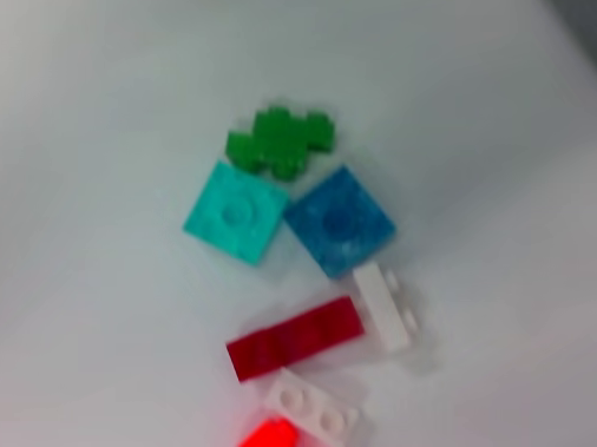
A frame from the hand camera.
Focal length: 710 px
When the bright red block at (x=271, y=429) is moved to the dark red bar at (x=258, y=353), is the motion up or down in the image?
Answer:
up
Considering only width, is the dark red bar too wide to pass between fingers opened to 30 millimetres?
Answer:
nope
